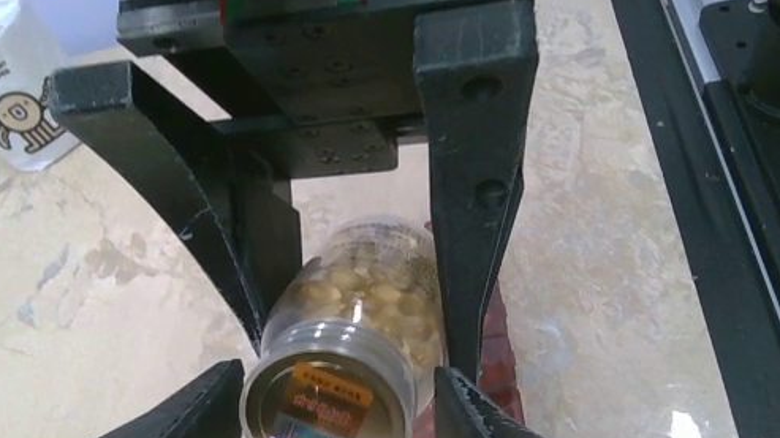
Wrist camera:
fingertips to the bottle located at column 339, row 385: 0.5 in
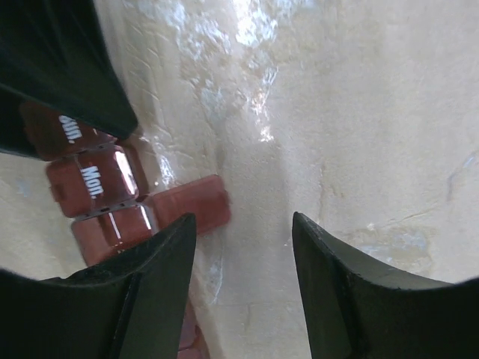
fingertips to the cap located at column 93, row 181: 2.9 in
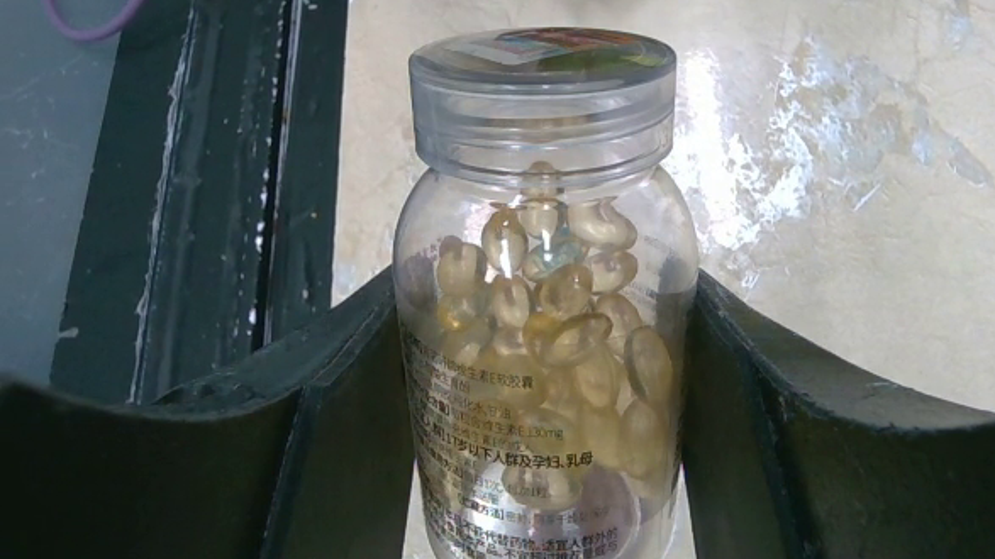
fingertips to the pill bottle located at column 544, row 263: 2.3 in
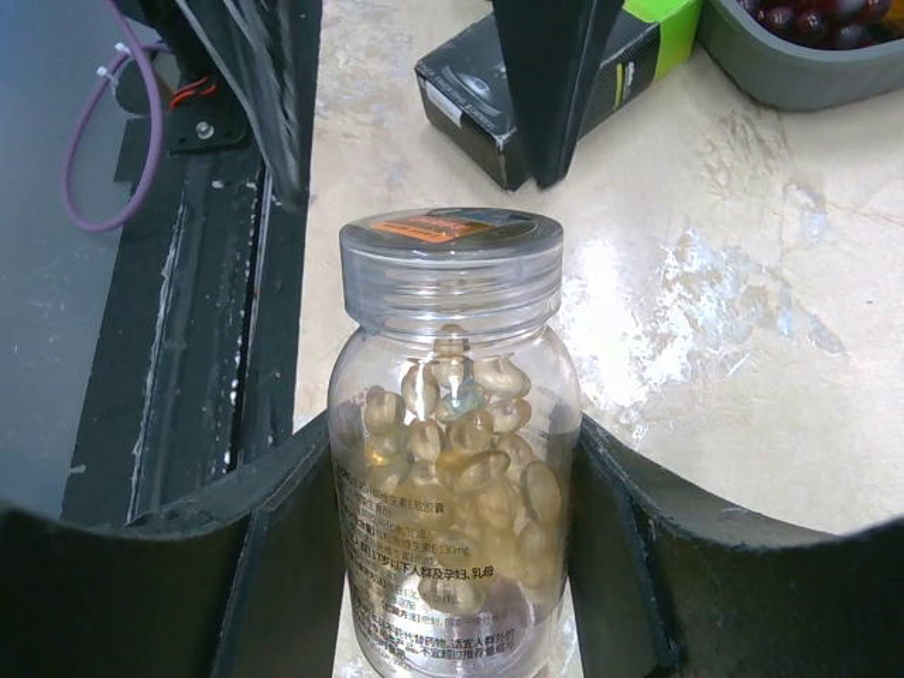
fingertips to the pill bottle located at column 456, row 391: 2.3 in
